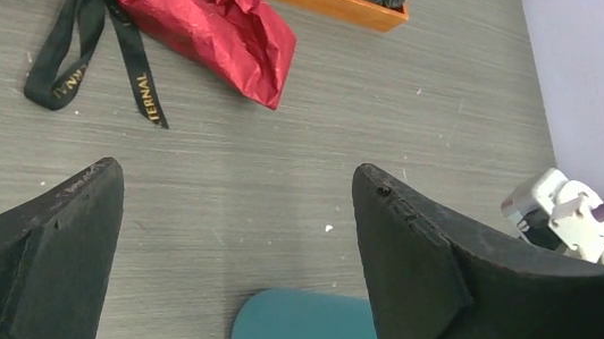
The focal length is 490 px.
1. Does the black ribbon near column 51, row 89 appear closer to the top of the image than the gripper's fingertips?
Yes
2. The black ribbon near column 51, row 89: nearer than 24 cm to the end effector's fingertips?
No
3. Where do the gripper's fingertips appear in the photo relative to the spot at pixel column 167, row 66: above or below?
Below
